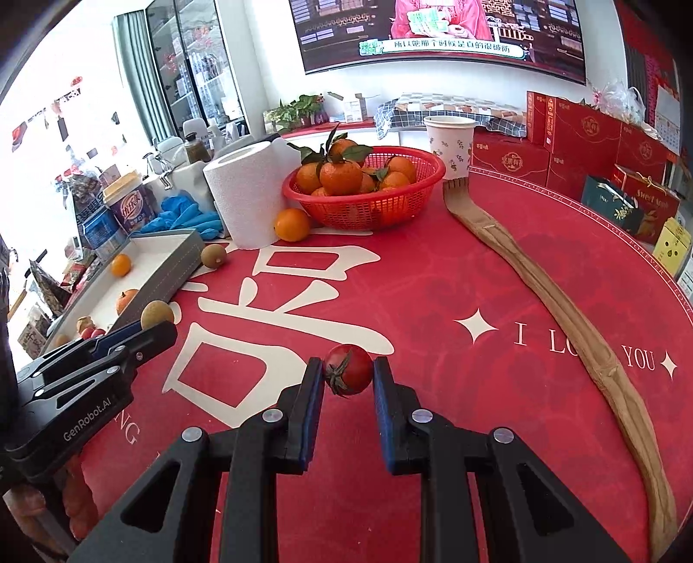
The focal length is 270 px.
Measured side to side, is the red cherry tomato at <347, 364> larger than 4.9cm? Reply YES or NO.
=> NO
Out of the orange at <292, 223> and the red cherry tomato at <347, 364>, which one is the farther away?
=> The orange lies farther out.
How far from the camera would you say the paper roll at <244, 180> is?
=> Roughly 22.0cm.
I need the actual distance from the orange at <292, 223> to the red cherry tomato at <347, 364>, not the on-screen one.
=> approx 17.7cm
